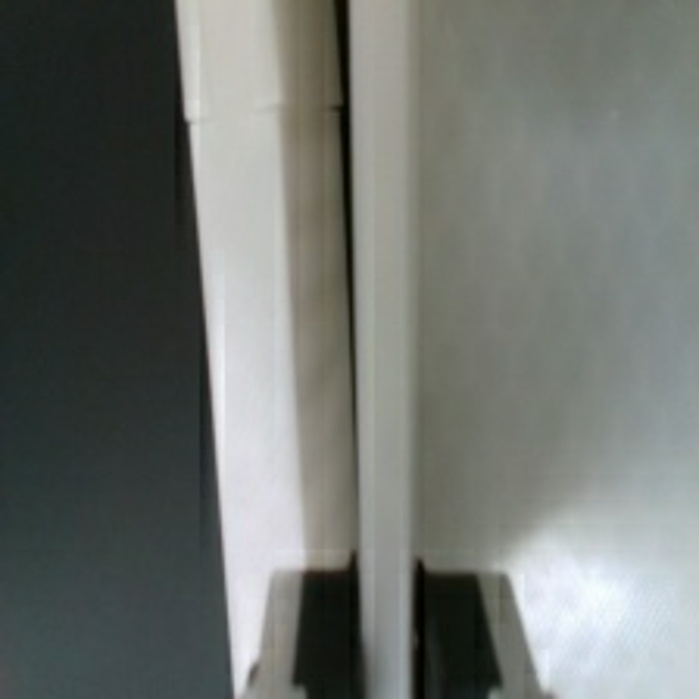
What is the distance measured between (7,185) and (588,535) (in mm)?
180

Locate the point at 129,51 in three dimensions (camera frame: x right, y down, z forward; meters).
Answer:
(-0.063, -0.046, 0.138)

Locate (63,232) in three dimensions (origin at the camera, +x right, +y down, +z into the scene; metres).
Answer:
(-0.092, -0.020, 0.157)

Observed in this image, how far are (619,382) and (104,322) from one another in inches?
5.63

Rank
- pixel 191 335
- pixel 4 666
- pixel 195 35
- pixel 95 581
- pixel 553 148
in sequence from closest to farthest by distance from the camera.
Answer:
1. pixel 553 148
2. pixel 195 35
3. pixel 191 335
4. pixel 95 581
5. pixel 4 666

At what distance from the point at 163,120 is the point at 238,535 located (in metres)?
0.07

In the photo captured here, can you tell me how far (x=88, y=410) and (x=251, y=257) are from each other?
9.4 centimetres

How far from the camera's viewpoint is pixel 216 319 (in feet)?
0.35

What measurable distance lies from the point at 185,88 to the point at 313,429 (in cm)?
4.7

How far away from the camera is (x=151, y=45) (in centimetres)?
13.5

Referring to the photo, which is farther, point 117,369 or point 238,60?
point 117,369

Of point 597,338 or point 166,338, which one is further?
point 166,338

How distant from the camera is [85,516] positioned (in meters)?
0.17

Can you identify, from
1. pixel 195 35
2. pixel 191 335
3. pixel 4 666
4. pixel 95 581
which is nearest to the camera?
pixel 195 35

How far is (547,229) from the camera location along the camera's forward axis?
0.08 m

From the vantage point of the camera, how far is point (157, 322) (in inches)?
5.82

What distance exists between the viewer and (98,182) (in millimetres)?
149

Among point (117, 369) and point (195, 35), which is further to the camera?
point (117, 369)

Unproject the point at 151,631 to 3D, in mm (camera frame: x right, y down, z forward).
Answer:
(-69, 55, 167)

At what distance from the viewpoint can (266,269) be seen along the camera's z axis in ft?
0.33

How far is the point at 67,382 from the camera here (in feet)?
0.54

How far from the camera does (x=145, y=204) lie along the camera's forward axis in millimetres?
143
